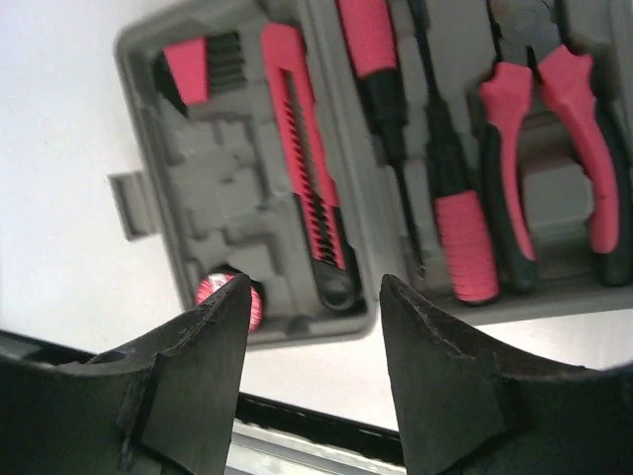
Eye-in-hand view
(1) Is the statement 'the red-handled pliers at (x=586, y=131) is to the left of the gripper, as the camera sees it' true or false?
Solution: false
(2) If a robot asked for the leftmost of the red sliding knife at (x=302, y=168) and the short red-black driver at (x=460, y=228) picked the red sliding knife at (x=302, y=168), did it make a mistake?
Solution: no
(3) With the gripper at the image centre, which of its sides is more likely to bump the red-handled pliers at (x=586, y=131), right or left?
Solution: right
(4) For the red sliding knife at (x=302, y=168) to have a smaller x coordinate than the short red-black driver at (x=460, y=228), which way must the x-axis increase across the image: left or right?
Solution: right
